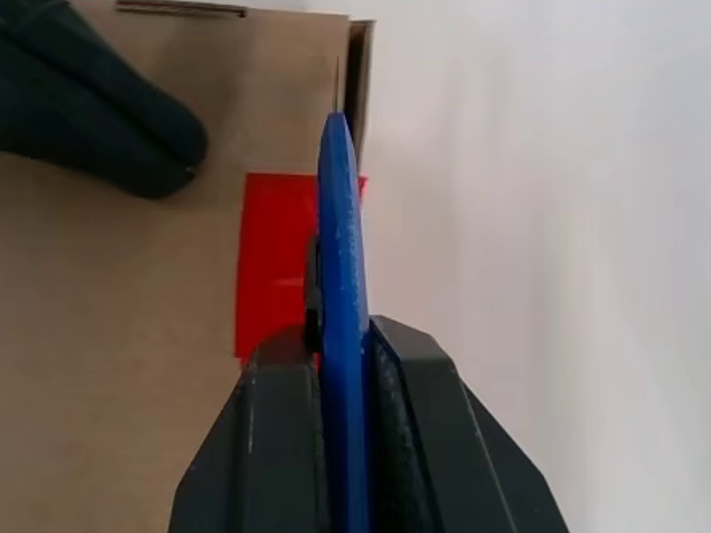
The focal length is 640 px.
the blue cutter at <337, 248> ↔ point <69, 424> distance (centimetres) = 7.4
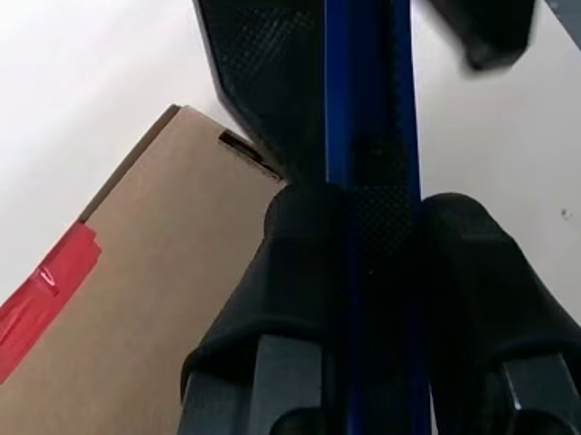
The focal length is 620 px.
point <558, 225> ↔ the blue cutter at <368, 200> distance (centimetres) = 13.9
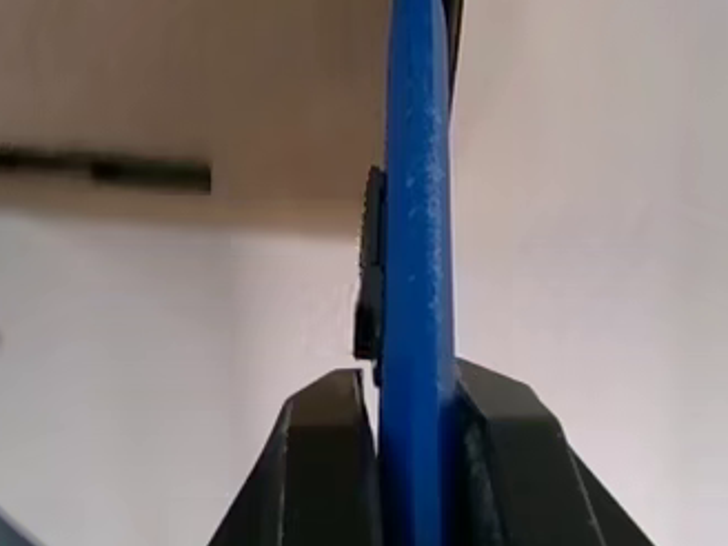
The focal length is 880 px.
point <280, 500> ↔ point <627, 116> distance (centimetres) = 14.4
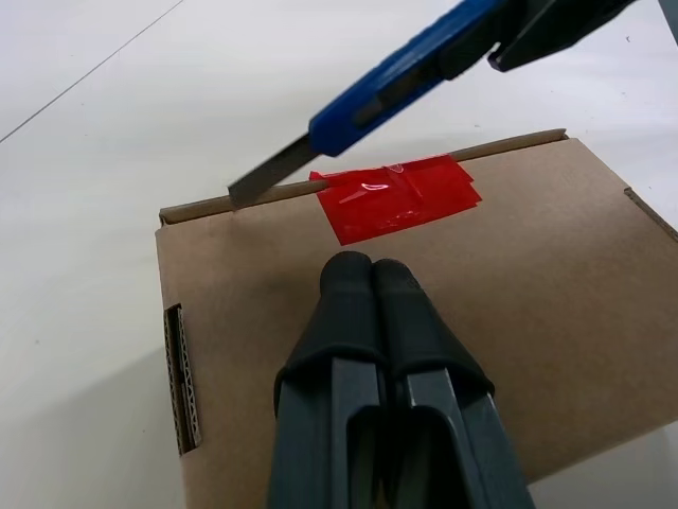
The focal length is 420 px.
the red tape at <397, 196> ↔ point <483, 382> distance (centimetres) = 8.6
